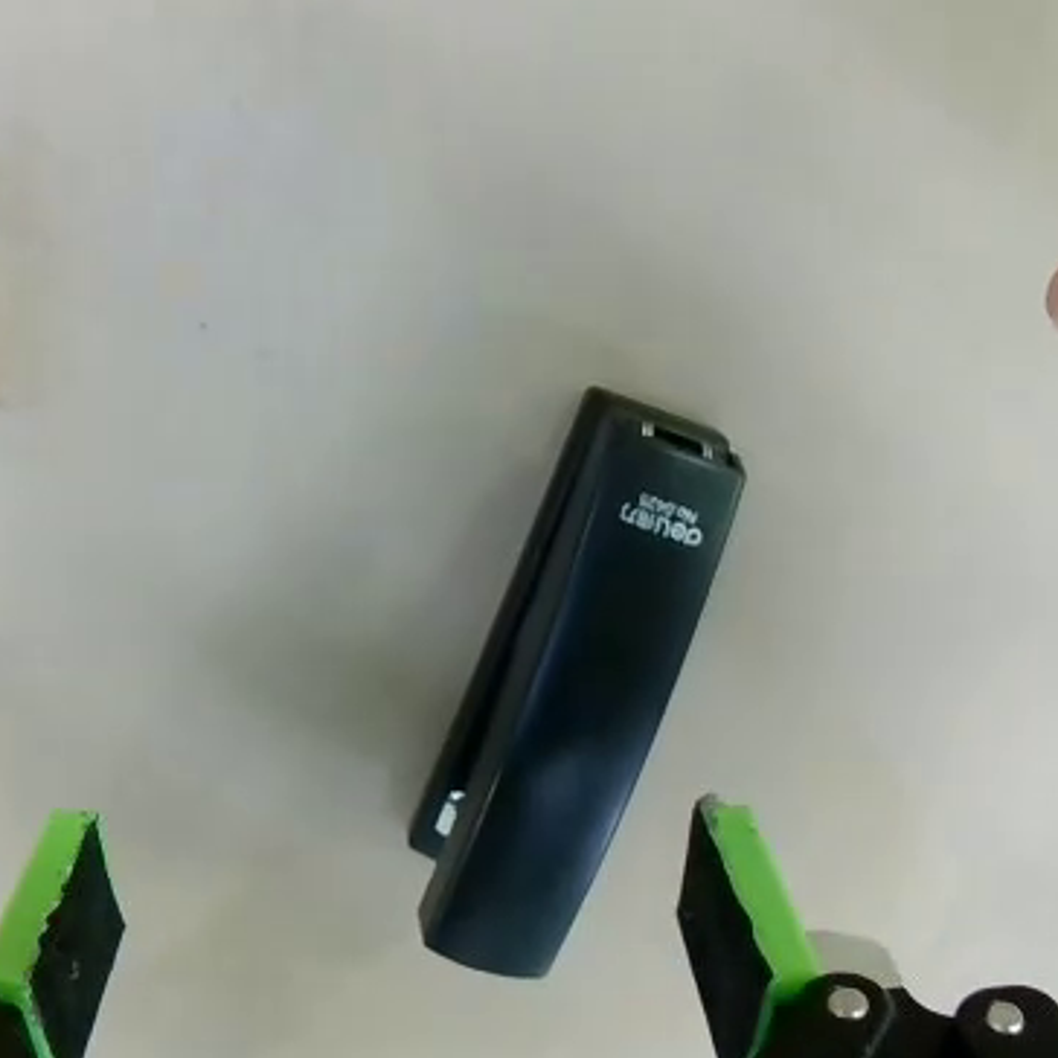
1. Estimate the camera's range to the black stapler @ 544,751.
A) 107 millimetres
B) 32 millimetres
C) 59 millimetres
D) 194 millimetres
D) 194 millimetres
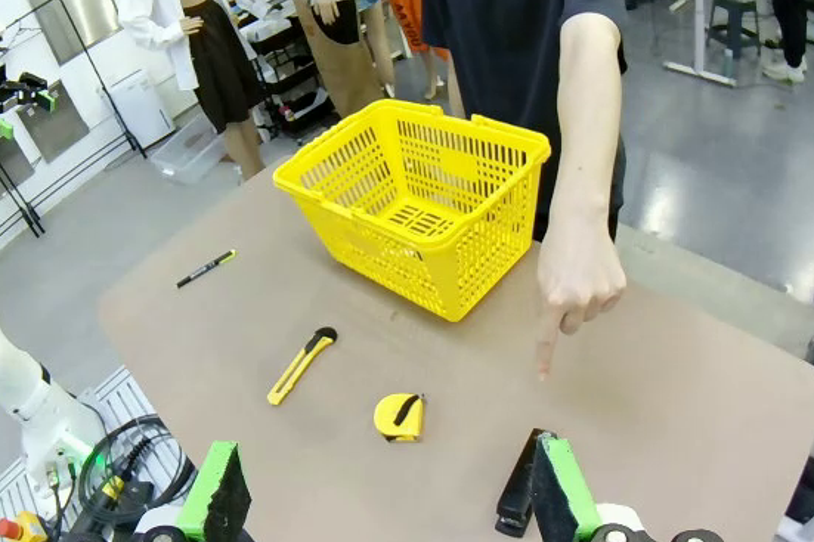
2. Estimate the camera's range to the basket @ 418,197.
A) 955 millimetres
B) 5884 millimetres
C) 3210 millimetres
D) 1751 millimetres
A) 955 millimetres
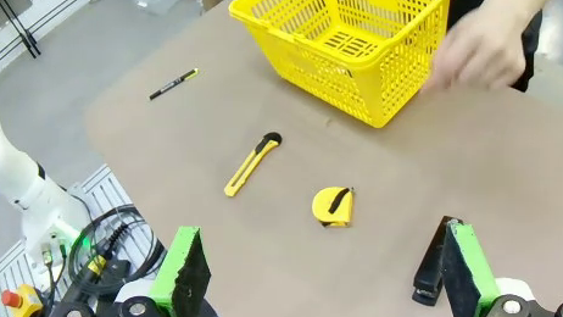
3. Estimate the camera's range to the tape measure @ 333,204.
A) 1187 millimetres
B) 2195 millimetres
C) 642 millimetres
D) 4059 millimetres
C) 642 millimetres
